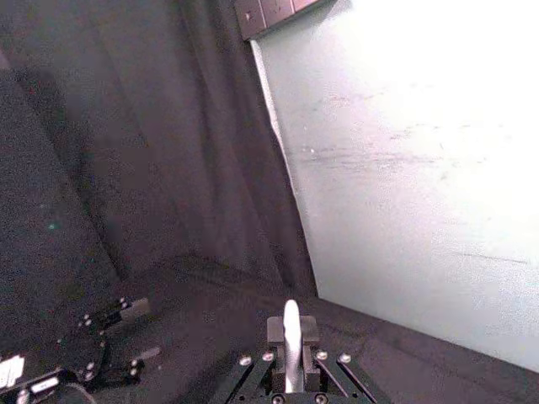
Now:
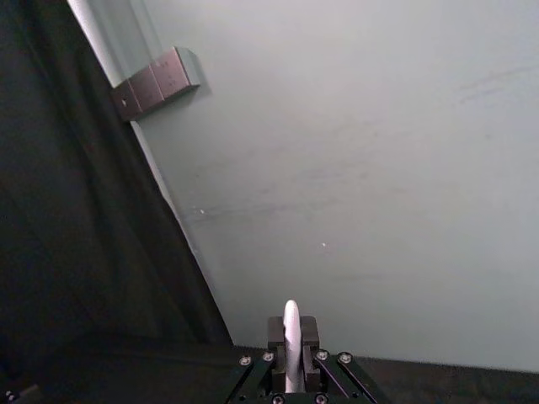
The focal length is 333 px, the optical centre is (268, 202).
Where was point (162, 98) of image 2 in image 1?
[293, 11]
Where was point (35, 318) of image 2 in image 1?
[142, 229]
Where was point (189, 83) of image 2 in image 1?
out of view
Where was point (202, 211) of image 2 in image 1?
[312, 151]
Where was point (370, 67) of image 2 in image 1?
out of view
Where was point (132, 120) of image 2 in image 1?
[253, 39]
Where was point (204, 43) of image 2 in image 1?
out of view
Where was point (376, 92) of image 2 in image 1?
out of view
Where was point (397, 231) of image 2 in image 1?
out of view
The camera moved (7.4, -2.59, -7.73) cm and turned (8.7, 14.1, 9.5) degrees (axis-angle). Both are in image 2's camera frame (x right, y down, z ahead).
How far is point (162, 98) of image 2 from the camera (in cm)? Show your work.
In image 1: (293, 11)
Lens distortion: small
Without the rotation = (293, 11) rotated by (-8.7, -14.1, -9.5) degrees = (185, 75)
Parallax in x = 185 − 162 = 23 px
Pixels from centre = 185 − 268 = -83 px
Depth = (focal length × move right − pixels from centre × move ahead) / parallax = (333 × 7.4 − (-83) × (-7.73)) / 23 = (2464.2 − 641.59) / 23 = 1822.61 / 23 = 79.2 cm
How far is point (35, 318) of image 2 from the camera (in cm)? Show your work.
In image 1: (142, 229)
Lens distortion: small
Without the rotation = (142, 229) rotated by (-8.7, -14.1, -9.5) degrees = (43, 320)
Parallax in x = 43 − 35 = 8 px, too small to triangulate
Depth ≈ 77.3 cm
